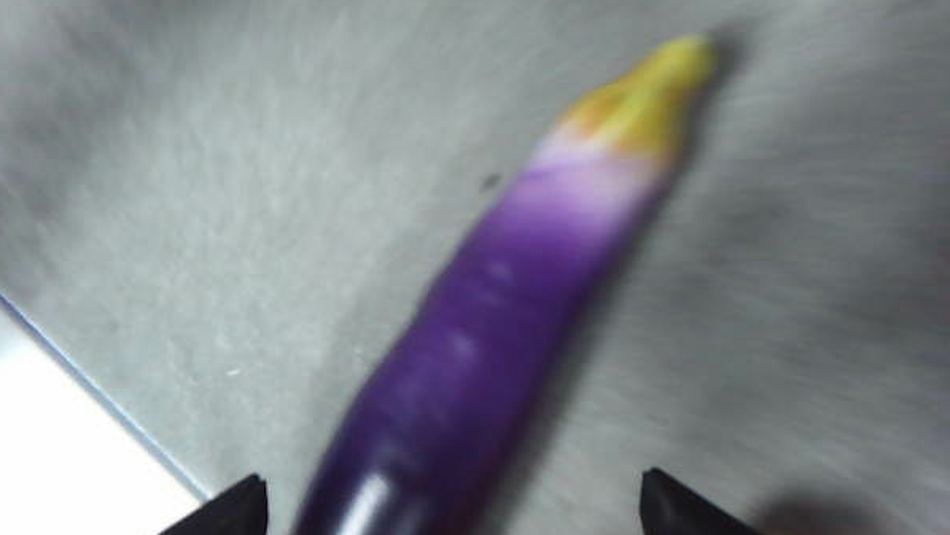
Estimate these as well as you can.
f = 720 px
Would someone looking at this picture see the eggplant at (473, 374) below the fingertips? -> No.
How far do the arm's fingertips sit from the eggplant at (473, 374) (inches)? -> About 2.6 in from the eggplant at (473, 374).
